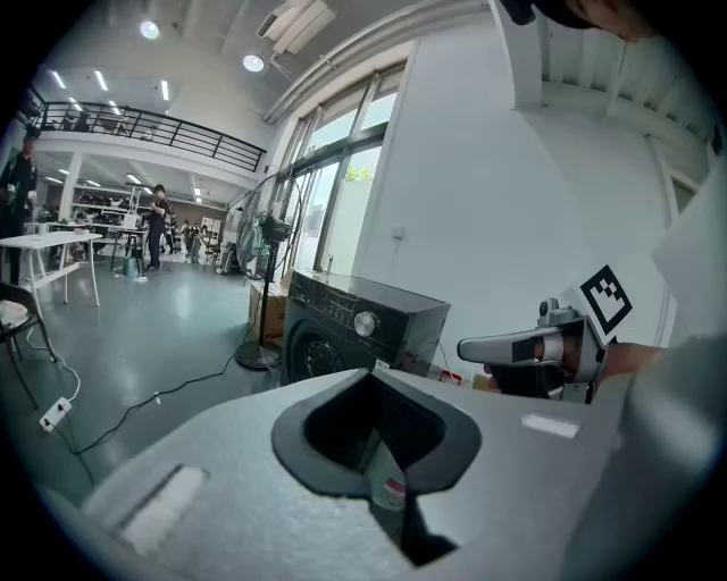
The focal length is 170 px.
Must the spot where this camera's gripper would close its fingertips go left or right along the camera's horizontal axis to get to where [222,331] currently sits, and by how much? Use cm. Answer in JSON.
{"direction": "left", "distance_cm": 145.3}

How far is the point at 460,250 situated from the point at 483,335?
530 millimetres

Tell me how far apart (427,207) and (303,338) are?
44.57 inches

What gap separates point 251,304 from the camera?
5.283 feet

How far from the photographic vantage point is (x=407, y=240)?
1.202m

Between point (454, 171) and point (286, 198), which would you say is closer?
point (454, 171)

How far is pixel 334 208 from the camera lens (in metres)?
2.167

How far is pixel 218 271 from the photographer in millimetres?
3286

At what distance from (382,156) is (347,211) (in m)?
0.812

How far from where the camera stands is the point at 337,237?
2.087m

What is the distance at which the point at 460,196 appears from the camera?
0.965 metres

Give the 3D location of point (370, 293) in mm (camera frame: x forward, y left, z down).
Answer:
(562, -16, 20)

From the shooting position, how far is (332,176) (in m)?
2.232

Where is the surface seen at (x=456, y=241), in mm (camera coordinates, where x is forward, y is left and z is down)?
(988, -566, -291)

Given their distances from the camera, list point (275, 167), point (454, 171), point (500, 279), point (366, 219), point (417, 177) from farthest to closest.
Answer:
point (275, 167)
point (366, 219)
point (417, 177)
point (454, 171)
point (500, 279)

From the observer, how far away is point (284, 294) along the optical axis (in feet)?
5.166

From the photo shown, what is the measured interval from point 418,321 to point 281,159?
188.56 inches

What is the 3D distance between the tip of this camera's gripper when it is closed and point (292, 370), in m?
0.821

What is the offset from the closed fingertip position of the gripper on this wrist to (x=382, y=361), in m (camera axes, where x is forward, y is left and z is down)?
(0.314, -0.034, 0.140)

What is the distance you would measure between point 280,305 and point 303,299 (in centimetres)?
105.3

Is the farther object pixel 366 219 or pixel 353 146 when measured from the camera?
pixel 353 146

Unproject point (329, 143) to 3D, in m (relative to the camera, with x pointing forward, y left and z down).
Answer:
(2.171, 0.556, -2.232)

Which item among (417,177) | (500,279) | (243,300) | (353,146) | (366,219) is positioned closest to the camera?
(500,279)

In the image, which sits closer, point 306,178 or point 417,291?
point 417,291

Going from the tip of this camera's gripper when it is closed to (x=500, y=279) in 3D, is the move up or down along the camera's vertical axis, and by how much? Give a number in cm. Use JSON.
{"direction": "up", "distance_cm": 9.6}

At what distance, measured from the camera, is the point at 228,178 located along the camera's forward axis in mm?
2984

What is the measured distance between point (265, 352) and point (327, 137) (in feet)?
10.841
